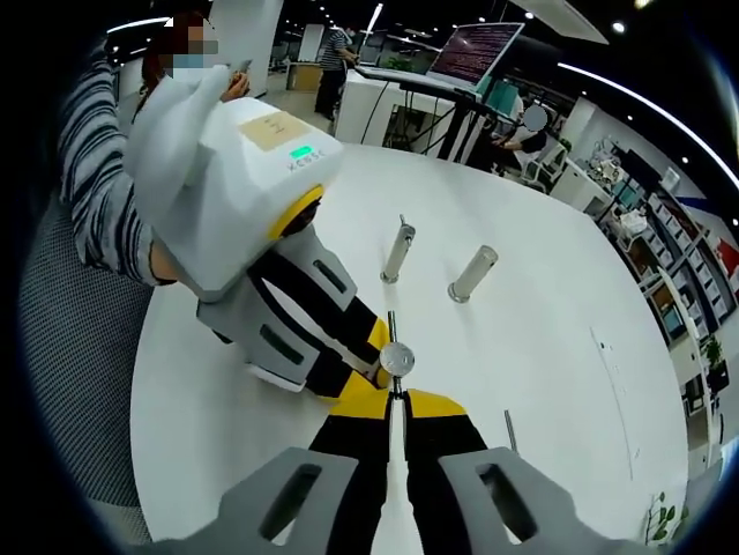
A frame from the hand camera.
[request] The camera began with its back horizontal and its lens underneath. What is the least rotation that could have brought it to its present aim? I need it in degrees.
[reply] 40 degrees
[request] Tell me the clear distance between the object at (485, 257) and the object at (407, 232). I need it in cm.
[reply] 6 centimetres
